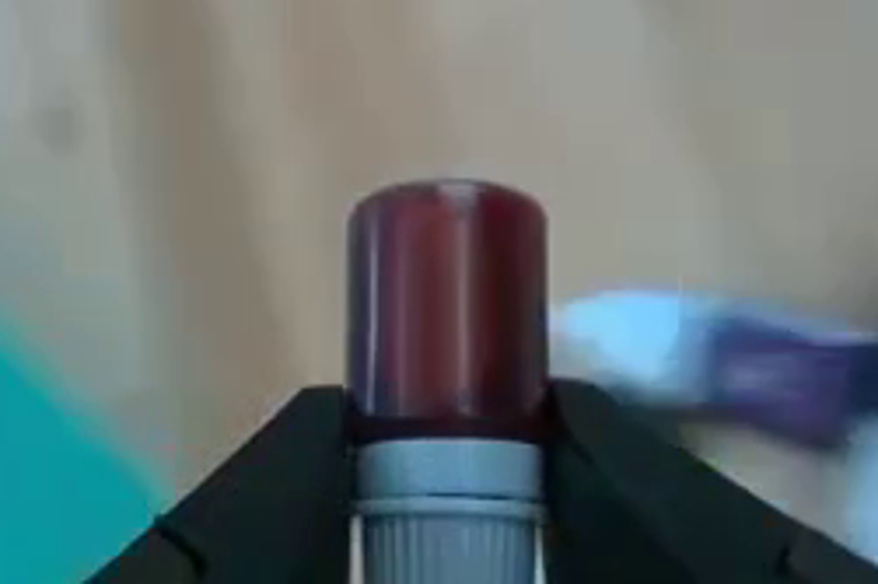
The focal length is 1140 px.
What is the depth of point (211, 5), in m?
0.253
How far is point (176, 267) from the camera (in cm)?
25.1
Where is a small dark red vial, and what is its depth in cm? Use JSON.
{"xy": [449, 236], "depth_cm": 10.0}
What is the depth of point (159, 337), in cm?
25.2
